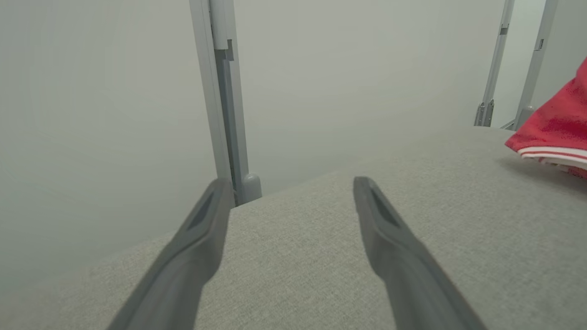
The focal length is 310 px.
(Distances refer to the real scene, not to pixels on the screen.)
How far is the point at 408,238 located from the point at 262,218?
0.727 feet

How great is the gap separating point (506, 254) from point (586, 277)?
0.049 meters

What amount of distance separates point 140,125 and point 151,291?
47.5 cm

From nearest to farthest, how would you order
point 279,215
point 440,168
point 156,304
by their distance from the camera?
point 156,304, point 279,215, point 440,168

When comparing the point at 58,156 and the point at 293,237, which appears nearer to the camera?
the point at 293,237

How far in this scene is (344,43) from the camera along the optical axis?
66.6 centimetres

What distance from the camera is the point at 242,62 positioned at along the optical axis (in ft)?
1.820

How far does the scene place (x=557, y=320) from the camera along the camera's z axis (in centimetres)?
16.9

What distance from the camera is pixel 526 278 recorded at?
0.650 feet

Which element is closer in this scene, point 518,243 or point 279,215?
point 518,243

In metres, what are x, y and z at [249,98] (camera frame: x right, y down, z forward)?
(-0.082, -0.128, 0.586)

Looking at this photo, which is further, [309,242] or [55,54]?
[55,54]

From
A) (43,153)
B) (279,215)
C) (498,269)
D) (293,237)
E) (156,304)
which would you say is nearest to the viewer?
(156,304)

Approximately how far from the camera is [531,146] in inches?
12.74

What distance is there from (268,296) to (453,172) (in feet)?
0.870

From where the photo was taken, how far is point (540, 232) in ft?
0.789

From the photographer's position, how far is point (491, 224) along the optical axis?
254 mm

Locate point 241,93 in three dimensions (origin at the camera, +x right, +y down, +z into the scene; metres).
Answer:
(-0.097, -0.135, 0.574)

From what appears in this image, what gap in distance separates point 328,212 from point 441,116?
857 mm

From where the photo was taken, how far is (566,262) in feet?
0.689

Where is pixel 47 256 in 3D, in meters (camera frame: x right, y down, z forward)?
(-0.371, 0.137, 0.454)

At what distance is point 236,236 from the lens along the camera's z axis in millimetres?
267

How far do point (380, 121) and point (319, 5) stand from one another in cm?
35.6
